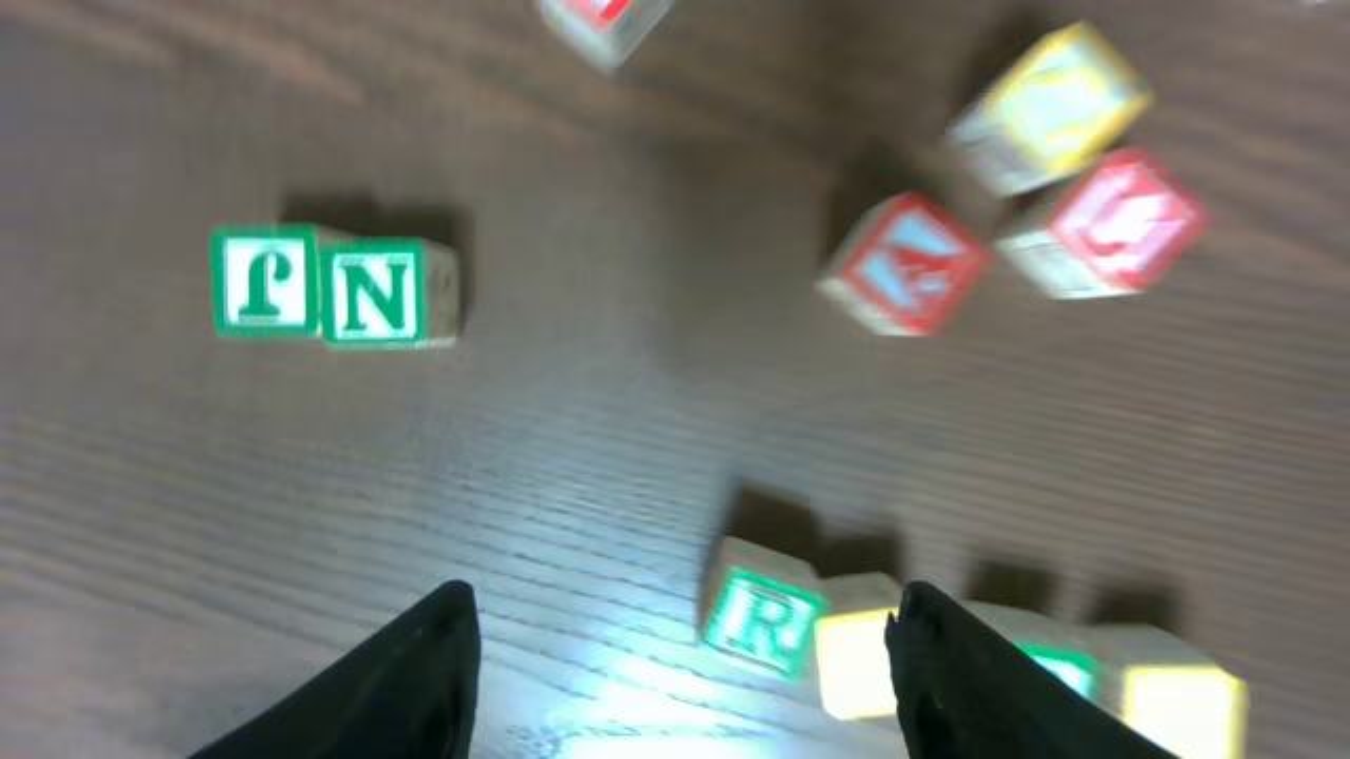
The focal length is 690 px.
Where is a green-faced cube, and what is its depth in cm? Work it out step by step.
Position in the image: (264, 260)
Opposite edges: (263, 229), (268, 339)
Span in pixels = sqrt((268 - 263)^2 + (339 - 229)^2) = 110 px
Real span: about 3.0 cm
Distance from the camera = focal length * real span / span in pixels = 690 * 3.0 / 110 = 18.8 cm
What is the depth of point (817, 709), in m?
0.230
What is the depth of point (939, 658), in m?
0.078
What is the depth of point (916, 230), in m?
0.189
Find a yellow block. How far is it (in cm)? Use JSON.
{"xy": [1184, 703], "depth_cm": 19.9}
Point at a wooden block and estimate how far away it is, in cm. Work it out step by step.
Position in the image: (1066, 102)
Opposite edges: (1008, 73), (1090, 160)
Span in pixels = sqrt((1090 - 1008)^2 + (160 - 73)^2) = 120 px
Real span: about 3.3 cm
Distance from the camera = focal length * real span / span in pixels = 690 * 3.3 / 120 = 19.0 cm
